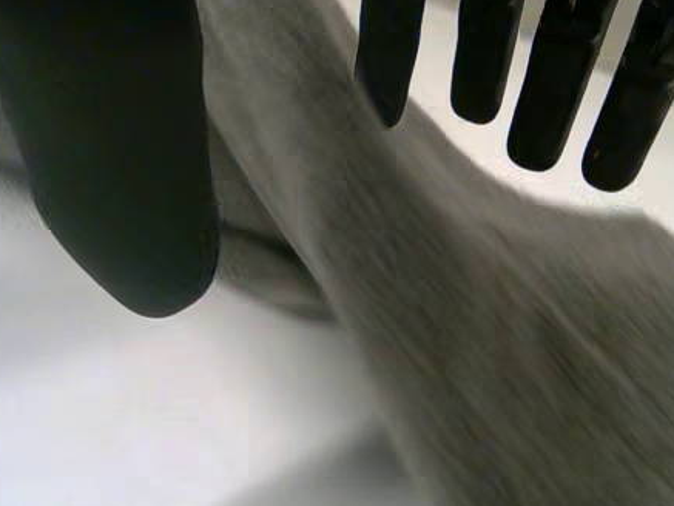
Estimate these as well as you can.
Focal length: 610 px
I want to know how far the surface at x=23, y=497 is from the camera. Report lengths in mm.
188 mm.
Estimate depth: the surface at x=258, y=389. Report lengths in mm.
224 mm.
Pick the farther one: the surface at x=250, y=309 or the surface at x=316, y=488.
The surface at x=250, y=309.
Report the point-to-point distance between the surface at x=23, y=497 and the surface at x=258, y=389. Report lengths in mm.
77 mm.
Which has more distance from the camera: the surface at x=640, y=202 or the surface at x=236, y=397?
The surface at x=640, y=202.
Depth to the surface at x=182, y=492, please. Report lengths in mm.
189 mm.
